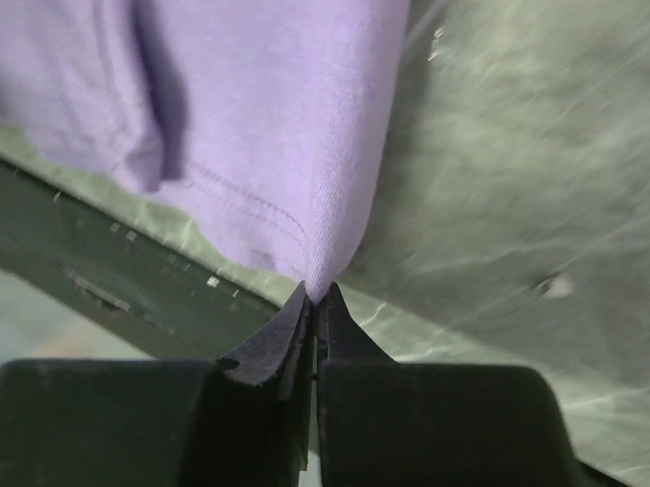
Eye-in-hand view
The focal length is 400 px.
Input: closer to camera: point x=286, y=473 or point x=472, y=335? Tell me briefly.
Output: Closer: point x=286, y=473
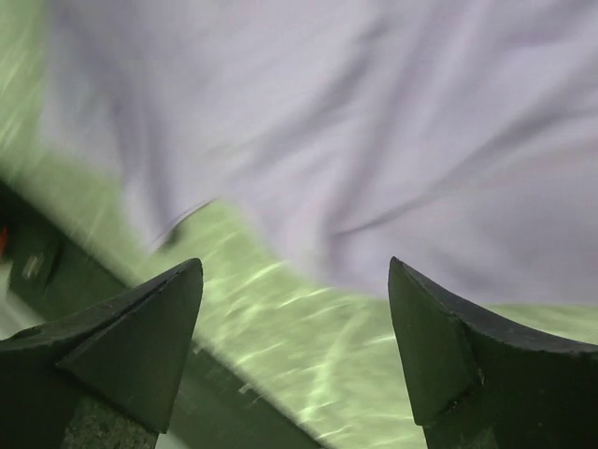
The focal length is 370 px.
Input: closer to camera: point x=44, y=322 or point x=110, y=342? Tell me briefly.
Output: Closer: point x=110, y=342
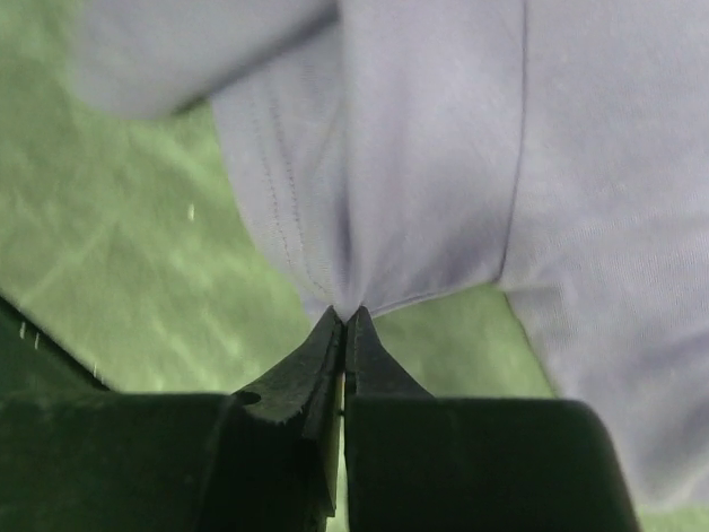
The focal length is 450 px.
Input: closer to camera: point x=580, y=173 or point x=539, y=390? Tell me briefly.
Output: Closer: point x=580, y=173
